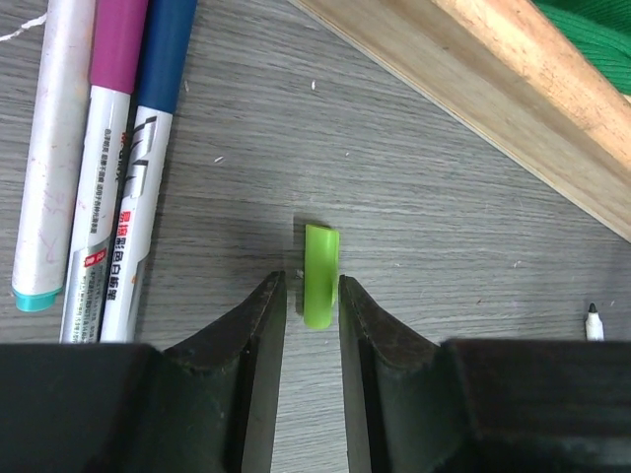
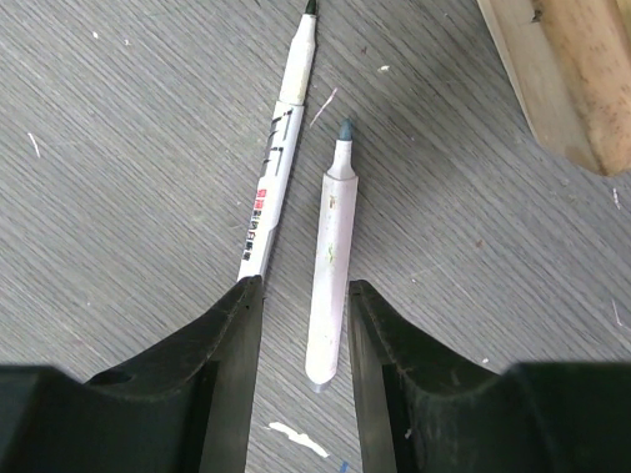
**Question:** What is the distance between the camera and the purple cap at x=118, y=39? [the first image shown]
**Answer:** 10.3 cm

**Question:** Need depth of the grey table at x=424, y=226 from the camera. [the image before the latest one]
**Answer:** 16.9 cm

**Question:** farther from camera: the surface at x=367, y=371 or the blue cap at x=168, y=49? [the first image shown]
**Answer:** the blue cap at x=168, y=49

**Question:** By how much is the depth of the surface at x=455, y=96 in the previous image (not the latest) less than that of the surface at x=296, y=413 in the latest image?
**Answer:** 8.4 cm

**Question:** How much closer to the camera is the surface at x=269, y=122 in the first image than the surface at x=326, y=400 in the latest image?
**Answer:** 8.5 cm

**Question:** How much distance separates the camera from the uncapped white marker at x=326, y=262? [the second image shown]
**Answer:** 18.7 cm

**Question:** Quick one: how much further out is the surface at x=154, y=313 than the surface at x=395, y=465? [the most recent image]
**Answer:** 14.8 cm

